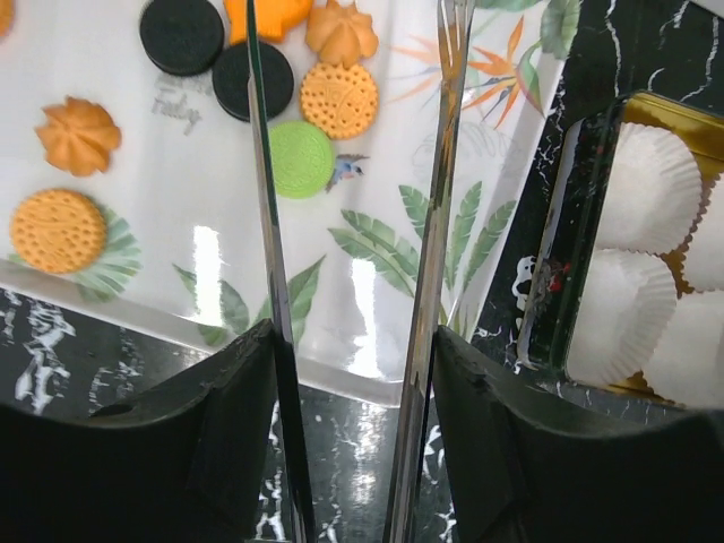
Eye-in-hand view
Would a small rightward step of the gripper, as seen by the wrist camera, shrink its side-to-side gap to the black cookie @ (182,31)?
no
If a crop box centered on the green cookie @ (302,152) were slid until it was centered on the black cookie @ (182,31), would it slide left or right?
left
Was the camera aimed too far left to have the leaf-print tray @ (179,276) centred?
no
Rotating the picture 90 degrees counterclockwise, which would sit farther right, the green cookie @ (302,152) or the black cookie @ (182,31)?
the green cookie
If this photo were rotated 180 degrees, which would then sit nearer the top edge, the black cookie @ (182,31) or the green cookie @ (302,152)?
the green cookie
